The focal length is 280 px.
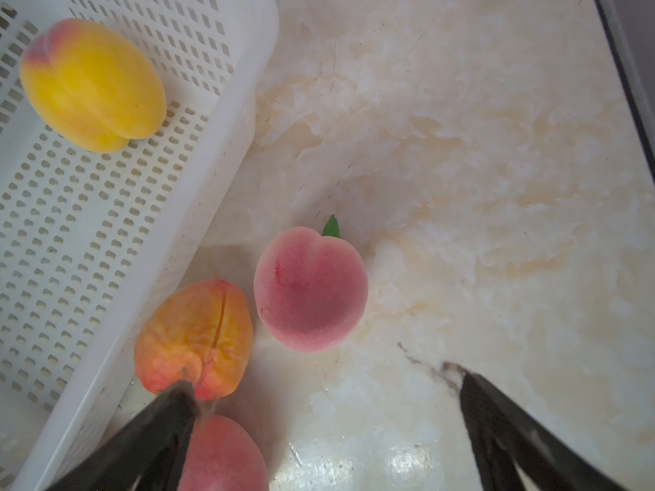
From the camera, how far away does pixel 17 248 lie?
23.2cm

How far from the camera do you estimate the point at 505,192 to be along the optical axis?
23.5 cm

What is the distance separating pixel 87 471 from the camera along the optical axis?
5.9cm

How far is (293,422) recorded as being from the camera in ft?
0.710

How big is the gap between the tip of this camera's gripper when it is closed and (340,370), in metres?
0.132

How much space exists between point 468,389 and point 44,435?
0.575 feet

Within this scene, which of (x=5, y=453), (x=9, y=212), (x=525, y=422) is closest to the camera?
(x=525, y=422)

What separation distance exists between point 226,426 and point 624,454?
290 mm

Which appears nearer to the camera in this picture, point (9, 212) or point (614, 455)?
point (614, 455)

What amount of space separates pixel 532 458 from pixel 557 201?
0.240 meters

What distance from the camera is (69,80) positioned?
0.572 ft

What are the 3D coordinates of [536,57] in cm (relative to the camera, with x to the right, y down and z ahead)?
(19.3, -16.2, 24.9)

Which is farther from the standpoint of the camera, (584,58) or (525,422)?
(584,58)

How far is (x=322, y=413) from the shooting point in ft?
0.712

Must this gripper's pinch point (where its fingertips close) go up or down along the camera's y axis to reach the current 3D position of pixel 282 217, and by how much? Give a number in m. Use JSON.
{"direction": "up", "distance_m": 0.070}

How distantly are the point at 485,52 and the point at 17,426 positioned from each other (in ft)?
1.564

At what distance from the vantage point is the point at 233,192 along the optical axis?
0.239 m

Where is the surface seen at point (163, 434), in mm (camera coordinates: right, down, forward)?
(-47, 50, 80)

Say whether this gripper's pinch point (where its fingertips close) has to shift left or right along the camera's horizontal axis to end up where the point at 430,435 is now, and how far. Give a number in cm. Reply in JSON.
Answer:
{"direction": "right", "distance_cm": 7.8}

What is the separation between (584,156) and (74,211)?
444 mm

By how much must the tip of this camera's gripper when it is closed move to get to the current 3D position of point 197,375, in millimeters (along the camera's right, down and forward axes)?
(-77, 23, 67)

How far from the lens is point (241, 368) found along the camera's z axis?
6.96 inches

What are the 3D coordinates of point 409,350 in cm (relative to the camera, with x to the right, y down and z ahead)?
(6.5, 7.7, 22.2)

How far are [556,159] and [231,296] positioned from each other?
0.288 m

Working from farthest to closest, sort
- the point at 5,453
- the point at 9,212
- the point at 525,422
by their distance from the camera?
the point at 9,212
the point at 5,453
the point at 525,422

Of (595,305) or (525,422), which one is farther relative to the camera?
(595,305)

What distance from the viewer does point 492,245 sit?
23.0cm
